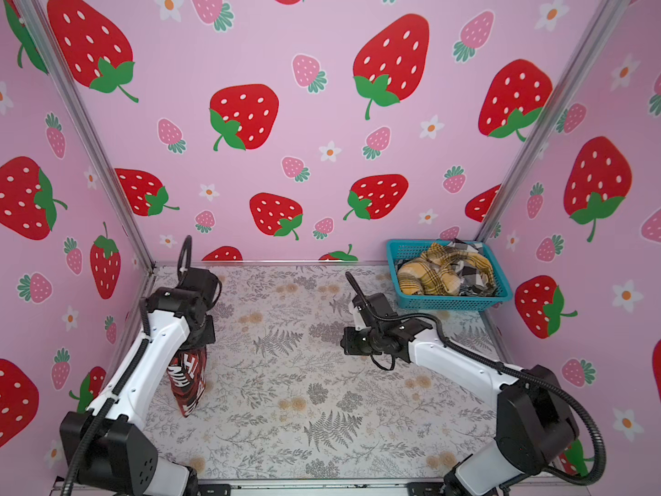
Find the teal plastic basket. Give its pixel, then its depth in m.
(426, 272), 1.061 m
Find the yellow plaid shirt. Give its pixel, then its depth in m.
(439, 271), 1.076 m
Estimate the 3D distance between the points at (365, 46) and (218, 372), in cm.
89.8
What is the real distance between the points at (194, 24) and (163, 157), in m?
0.332
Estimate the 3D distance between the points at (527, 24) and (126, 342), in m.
1.335
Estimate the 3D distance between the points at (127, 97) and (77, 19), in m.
0.162
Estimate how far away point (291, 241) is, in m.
1.181
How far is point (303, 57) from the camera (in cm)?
78.3
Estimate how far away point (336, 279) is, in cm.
119.8
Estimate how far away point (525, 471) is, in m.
0.468
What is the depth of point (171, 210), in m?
1.093
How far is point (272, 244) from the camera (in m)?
1.202
